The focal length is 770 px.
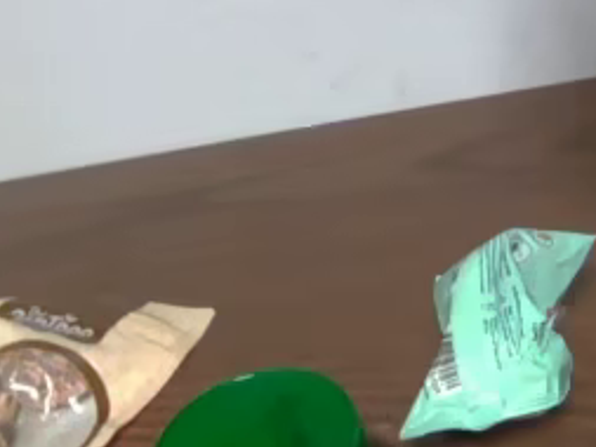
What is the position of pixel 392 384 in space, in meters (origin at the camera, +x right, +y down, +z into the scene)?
(0.044, 0.076, 0.356)

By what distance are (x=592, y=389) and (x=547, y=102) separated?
30.4cm

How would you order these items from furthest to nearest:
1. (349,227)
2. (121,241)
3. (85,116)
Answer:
(85,116)
(121,241)
(349,227)

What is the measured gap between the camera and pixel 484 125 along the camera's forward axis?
1.845 feet

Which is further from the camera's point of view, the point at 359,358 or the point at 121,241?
the point at 121,241

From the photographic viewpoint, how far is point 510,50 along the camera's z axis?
1.927ft

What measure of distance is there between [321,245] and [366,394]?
0.461 feet

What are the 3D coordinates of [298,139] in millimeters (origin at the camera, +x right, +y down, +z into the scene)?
(1, -68, 627)

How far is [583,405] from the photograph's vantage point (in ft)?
1.03

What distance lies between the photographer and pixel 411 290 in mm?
415

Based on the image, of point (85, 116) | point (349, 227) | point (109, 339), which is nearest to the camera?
point (109, 339)

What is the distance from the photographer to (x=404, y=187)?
1.692ft

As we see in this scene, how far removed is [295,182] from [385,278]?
0.16 meters

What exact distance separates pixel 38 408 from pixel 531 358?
0.24m

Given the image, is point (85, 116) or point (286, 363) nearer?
point (286, 363)

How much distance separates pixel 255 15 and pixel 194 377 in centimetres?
31.7

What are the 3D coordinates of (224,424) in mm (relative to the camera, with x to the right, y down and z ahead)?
(-23, 63, 239)

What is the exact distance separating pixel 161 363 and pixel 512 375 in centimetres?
19.4

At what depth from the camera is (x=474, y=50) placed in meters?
0.59

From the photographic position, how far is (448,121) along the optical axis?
586 mm

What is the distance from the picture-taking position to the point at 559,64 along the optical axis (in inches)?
23.13

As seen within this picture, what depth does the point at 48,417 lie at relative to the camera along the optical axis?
0.37m
